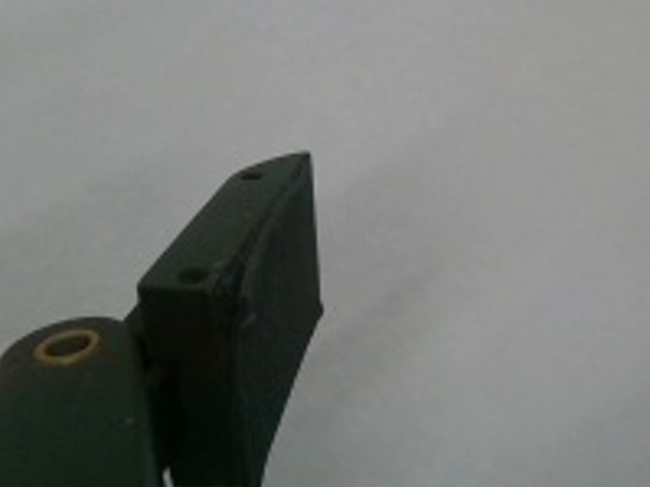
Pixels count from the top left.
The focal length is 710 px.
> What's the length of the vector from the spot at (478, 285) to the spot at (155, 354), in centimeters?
10
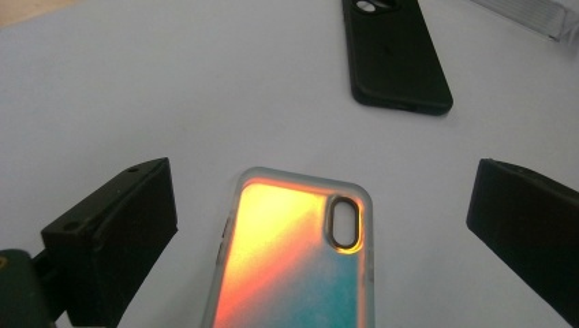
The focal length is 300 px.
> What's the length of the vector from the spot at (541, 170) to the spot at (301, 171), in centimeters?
17
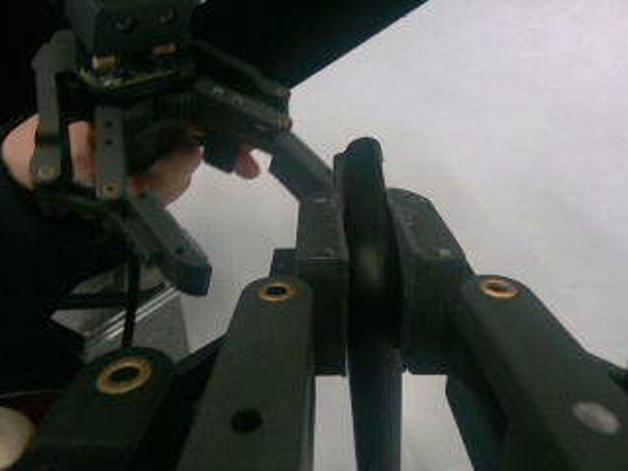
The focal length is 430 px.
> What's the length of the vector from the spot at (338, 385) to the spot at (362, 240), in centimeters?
20
